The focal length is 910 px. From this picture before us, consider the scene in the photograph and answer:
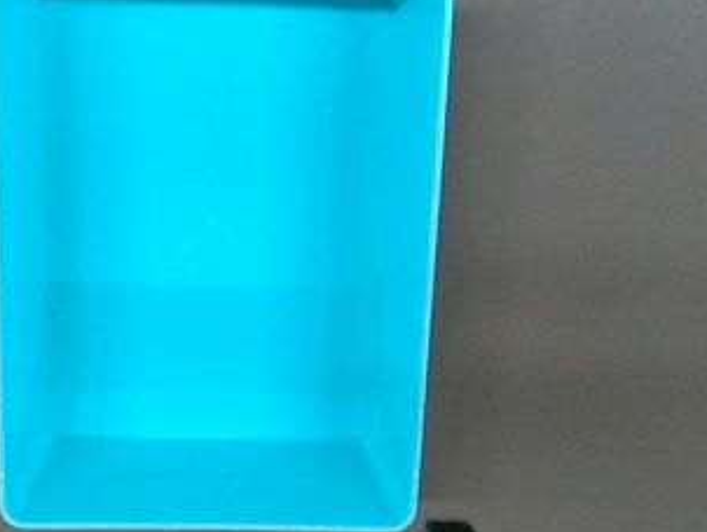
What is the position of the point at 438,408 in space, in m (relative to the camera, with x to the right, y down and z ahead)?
(0.055, 0.095, 0.629)

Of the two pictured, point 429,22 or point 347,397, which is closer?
point 429,22

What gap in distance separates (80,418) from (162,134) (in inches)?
7.71

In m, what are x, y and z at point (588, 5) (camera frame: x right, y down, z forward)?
(0.144, -0.162, 0.578)

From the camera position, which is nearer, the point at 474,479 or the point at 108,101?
the point at 108,101

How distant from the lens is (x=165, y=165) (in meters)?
0.56

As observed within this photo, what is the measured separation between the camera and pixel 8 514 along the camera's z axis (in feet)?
1.58

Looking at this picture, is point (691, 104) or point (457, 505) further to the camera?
point (457, 505)

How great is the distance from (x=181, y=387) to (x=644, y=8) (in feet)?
1.25

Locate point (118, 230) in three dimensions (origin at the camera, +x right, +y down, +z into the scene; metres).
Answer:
(-0.149, -0.022, 0.561)

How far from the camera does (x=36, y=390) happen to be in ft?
1.78

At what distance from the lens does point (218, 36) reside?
1.777 ft

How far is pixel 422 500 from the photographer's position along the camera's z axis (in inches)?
25.33

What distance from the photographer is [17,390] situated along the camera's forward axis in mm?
501

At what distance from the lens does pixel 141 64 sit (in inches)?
21.18

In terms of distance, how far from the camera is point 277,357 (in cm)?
59.6

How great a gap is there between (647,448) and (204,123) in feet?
1.23

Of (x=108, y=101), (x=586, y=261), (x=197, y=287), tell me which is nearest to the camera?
(x=108, y=101)

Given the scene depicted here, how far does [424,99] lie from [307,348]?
191 mm

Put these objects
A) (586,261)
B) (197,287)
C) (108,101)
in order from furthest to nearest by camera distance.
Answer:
1. (586,261)
2. (197,287)
3. (108,101)

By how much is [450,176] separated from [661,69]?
0.485 feet

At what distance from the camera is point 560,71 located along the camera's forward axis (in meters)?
0.58

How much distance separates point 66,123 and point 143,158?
0.172 feet
